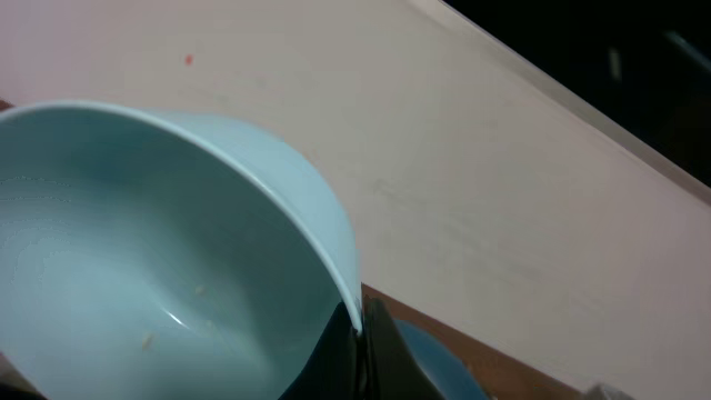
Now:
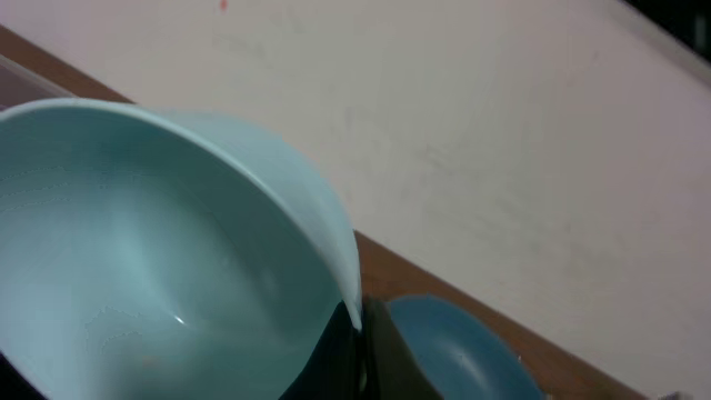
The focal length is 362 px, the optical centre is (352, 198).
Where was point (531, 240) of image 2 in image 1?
[473, 260]
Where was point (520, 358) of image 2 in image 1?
[471, 368]
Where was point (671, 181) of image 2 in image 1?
[580, 204]
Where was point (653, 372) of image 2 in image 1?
[587, 370]
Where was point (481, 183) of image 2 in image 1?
[426, 213]
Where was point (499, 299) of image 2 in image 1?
[450, 316]
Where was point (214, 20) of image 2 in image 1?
[179, 77]
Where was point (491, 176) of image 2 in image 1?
[434, 206]
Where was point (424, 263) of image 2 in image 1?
[382, 288]
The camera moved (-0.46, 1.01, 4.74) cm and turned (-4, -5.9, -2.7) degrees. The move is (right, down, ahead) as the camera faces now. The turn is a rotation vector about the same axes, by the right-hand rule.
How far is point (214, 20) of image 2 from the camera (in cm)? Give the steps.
In image 1: (179, 77)
Lens distortion: small
Without the rotation = (179, 77) rotated by (4, 5.9, 2.7) degrees = (225, 47)
Parallax in y = 47 − 20 = 27 px
Pixels from centre = 47 − 198 = -151 px
Depth = (focal length × move down − pixels from centre × move ahead) ÷ parallax = (362 × 1.01 − (-151) × 4.74) ÷ 27 = (365.62 − (-715.74)) ÷ 27 = 1081.36 ÷ 27 = 40.1 cm
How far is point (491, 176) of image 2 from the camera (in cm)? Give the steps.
In image 1: (434, 206)
Lens distortion: small
Without the rotation = (434, 206) rotated by (4, 5.9, 2.7) degrees = (474, 185)
Parallax in x = 474 − 491 = -17 px
Pixels from centre = 474 − 352 = 122 px
Depth = (focal length × move right − pixels from centre × move ahead) ÷ parallax = (362 × (-0.46) − 122 × 4.74) ÷ (-17) = (-166.52 − 578.28) ÷ (-17) = -744.8 ÷ (-17) = 43.8 cm
